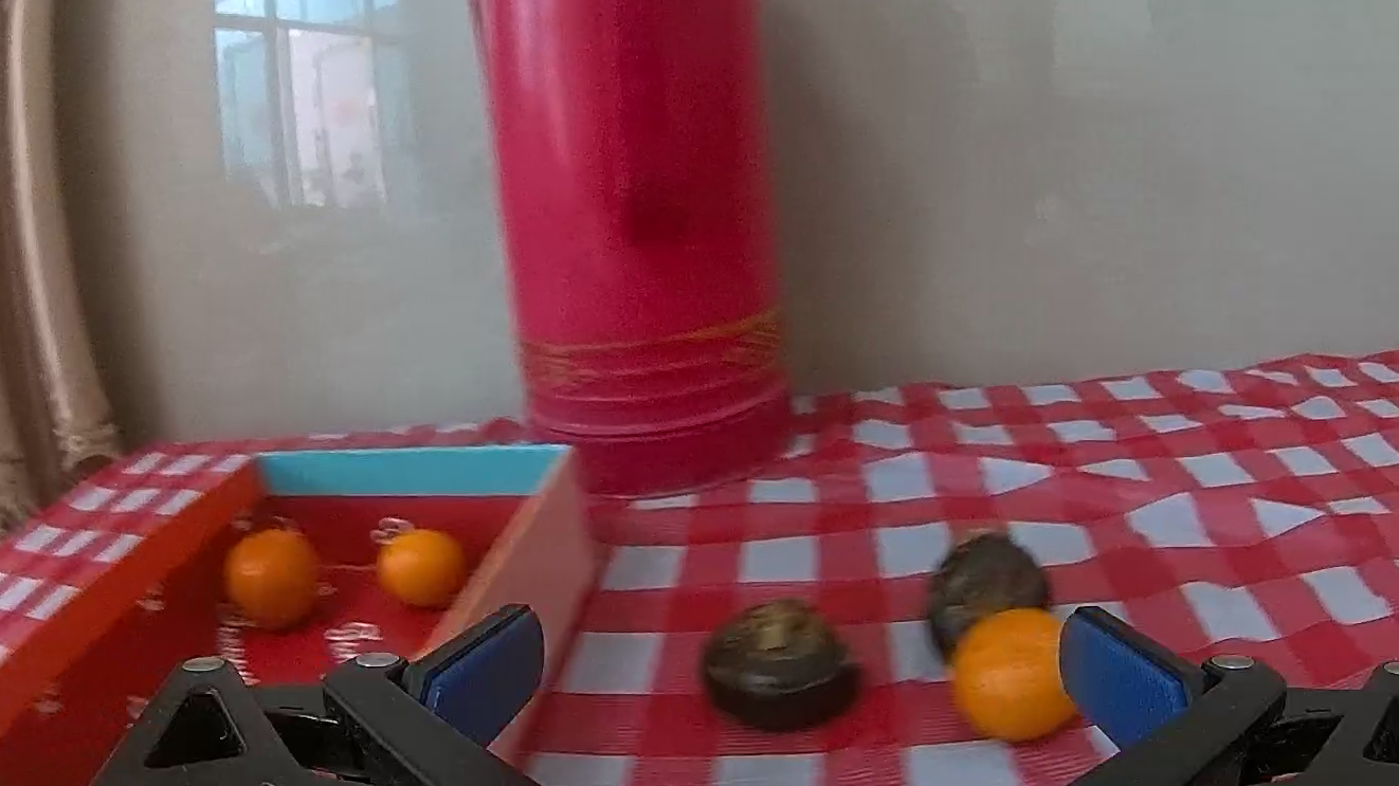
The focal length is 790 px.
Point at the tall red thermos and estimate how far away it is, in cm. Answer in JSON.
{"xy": [636, 136], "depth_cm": 30.5}
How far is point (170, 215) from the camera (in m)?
0.47
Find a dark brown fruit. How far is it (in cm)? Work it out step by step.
Location: (781, 662)
Edges: (712, 702), (841, 638)
Apparent size = sqrt((841 - 712)**2 + (702 - 638)**2) = 144 px
Physical size ~ 4.3 cm
Depth = focal length * physical size / apparent size = 790 * 4.3 / 144 = 23.6 cm
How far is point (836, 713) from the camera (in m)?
0.22
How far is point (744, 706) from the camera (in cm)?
21.9
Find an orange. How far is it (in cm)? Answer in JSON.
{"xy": [1012, 673], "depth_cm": 19.8}
